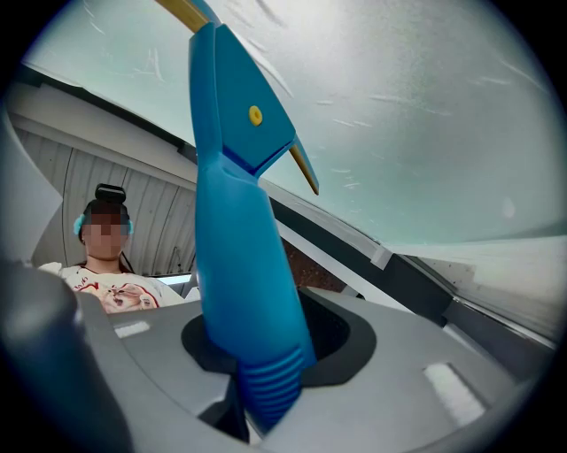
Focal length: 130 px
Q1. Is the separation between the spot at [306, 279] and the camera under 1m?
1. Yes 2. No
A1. 2

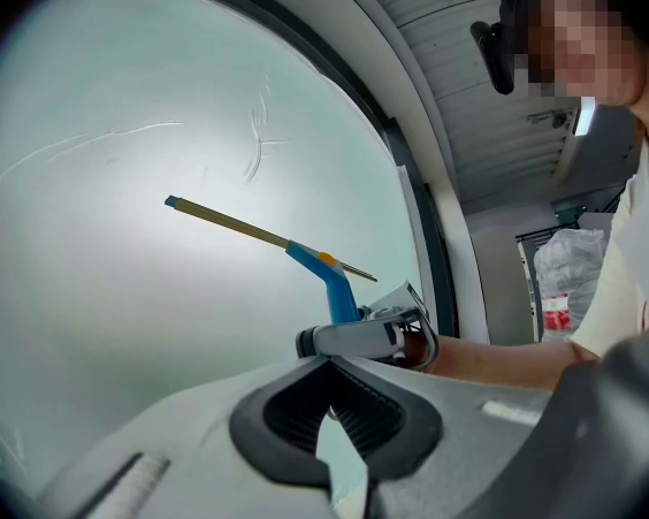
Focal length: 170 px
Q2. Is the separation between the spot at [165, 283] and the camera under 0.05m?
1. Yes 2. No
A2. 2

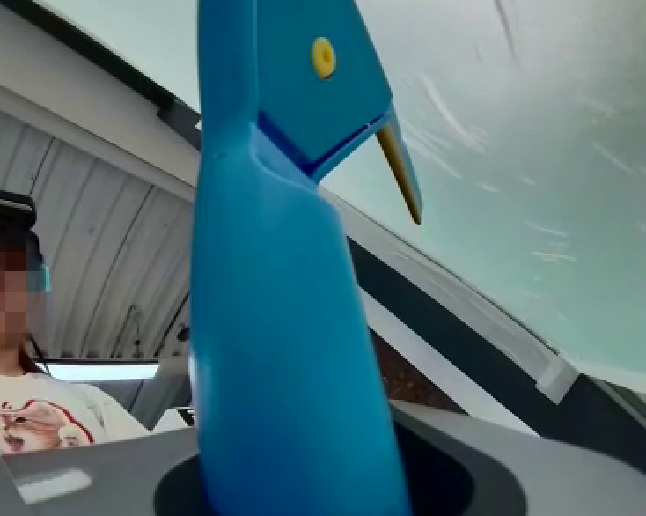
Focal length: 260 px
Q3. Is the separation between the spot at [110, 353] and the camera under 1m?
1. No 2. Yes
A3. 1

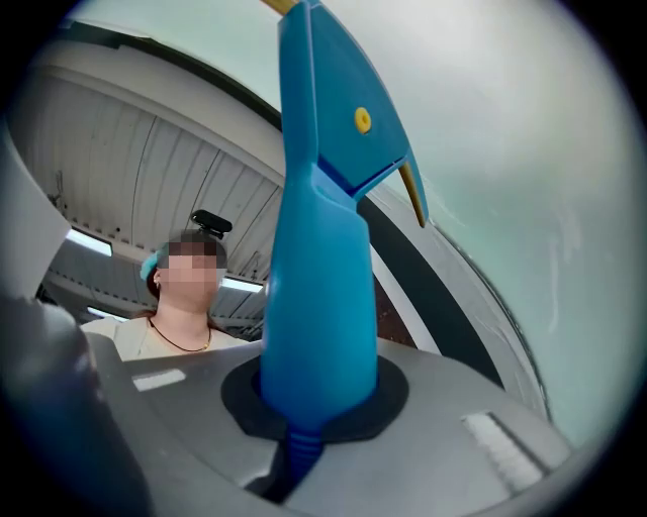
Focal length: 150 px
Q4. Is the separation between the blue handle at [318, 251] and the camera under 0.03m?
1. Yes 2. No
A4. 2

